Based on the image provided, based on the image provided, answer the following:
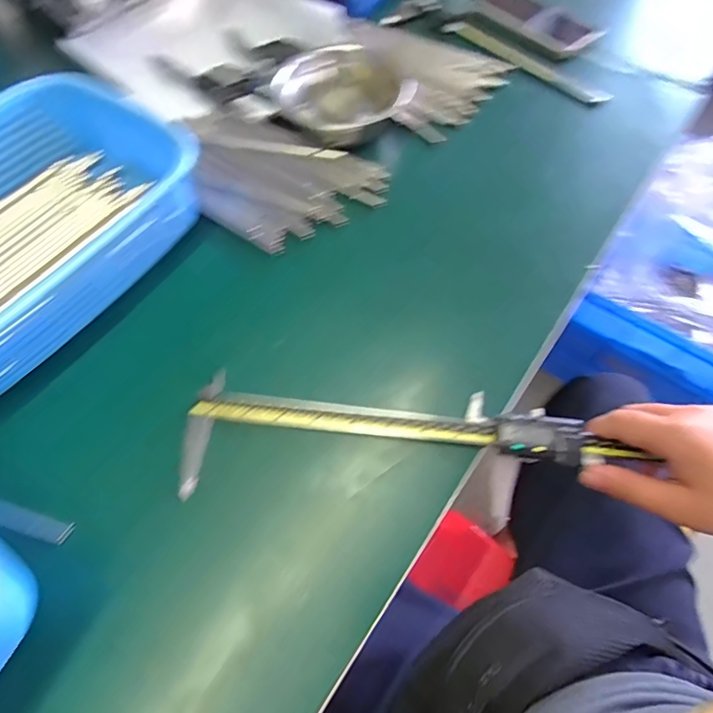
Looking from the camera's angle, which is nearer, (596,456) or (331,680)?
(331,680)

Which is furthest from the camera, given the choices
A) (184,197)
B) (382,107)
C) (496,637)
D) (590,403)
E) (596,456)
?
(590,403)

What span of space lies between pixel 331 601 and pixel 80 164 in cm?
45.0

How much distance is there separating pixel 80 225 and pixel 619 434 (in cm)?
44.5

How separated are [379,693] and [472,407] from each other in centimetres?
27.9

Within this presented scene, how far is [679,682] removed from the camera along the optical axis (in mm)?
330

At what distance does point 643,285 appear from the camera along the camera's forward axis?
3.051 feet

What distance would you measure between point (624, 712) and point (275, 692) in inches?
9.19

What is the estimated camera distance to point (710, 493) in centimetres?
26.6

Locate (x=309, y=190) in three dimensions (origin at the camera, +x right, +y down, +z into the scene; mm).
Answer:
(-45, -157, 440)

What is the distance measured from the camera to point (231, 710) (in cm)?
26.5

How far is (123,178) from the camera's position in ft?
1.49

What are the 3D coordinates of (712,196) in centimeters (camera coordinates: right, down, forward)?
(88.8, -39.9, 115.9)

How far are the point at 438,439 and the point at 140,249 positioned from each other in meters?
0.30

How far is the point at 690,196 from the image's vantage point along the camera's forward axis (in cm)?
115.4

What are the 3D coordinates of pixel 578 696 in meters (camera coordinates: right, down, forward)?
(0.154, 0.236, 0.323)

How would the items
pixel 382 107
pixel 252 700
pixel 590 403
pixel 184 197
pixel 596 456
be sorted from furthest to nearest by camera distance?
pixel 590 403 → pixel 382 107 → pixel 184 197 → pixel 596 456 → pixel 252 700

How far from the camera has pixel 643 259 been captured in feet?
3.06

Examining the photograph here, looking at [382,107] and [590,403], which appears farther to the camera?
[590,403]

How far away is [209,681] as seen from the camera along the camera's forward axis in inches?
10.65

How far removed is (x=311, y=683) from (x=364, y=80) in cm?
49.8

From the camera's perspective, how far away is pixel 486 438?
32.4cm
